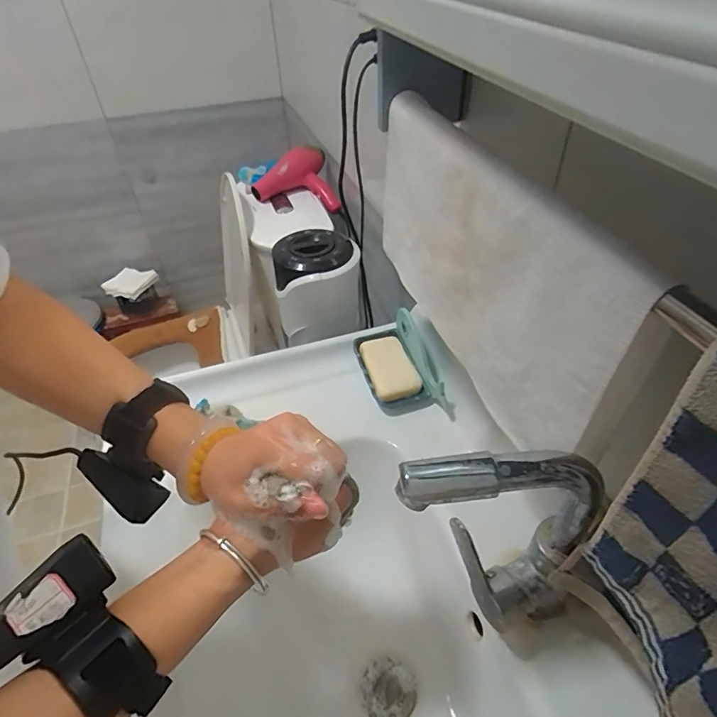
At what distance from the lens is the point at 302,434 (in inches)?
12.04

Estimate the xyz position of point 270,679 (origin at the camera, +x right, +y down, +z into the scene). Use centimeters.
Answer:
(-8.7, 31.9, 46.0)

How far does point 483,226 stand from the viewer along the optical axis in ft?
1.166

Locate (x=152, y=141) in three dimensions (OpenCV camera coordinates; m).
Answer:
(-0.684, -0.720, 1.538)

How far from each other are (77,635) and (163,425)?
132 millimetres

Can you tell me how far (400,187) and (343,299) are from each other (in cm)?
22.7

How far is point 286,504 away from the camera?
0.282 m

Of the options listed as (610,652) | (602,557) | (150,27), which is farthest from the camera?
(150,27)

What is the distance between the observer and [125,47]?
62.27 inches

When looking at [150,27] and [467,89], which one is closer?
[467,89]

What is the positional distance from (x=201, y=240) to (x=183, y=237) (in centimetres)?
8.2

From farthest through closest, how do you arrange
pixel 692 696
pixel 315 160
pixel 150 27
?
pixel 150 27 → pixel 315 160 → pixel 692 696

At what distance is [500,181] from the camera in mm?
318

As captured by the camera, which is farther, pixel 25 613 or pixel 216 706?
pixel 216 706

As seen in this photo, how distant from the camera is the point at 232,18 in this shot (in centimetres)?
144.1

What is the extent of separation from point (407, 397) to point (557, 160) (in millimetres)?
327

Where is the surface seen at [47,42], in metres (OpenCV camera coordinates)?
(-0.859, -0.871, 1.279)

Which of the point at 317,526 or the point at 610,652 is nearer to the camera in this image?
the point at 317,526

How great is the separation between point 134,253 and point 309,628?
1.541m

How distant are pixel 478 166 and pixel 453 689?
50.8cm

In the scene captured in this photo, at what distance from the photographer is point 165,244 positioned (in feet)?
5.841

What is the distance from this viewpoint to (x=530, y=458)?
28.1 cm

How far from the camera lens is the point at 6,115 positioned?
1320mm
